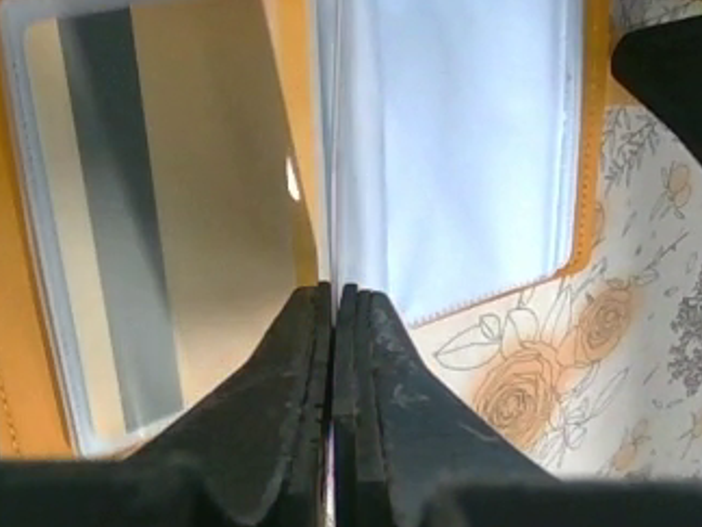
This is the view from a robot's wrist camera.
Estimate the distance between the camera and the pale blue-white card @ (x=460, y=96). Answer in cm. Approx. 20.7 centimeters.
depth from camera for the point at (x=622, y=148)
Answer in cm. Approx. 27.3 centimeters.
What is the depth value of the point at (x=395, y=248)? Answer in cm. Approx. 21.8 centimeters.
